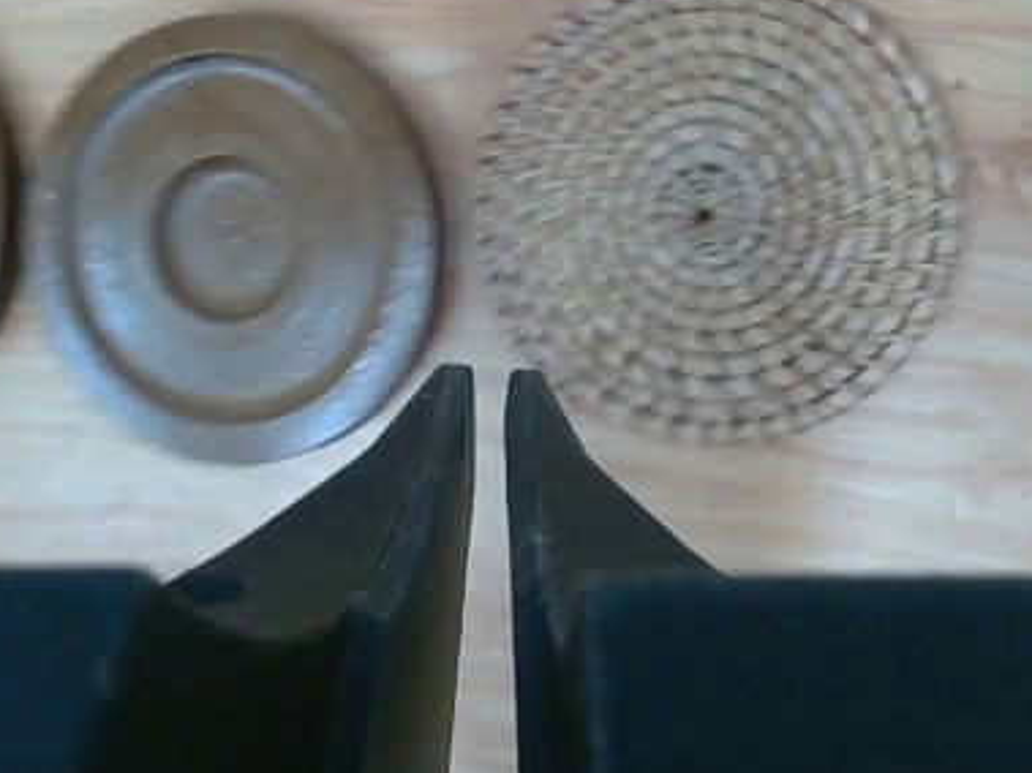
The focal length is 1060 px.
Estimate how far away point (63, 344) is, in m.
0.270
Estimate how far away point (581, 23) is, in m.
0.243
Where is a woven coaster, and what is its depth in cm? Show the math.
Pixel: (720, 216)
Edges: (477, 202), (959, 202)
Size in the image = 959 − 477 = 482 px
Real size ≈ 10.6 cm
Depth = focal length × real size ÷ size in the image = 1060 × 10.6 ÷ 482 = 23.3 cm
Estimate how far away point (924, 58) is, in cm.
22.7
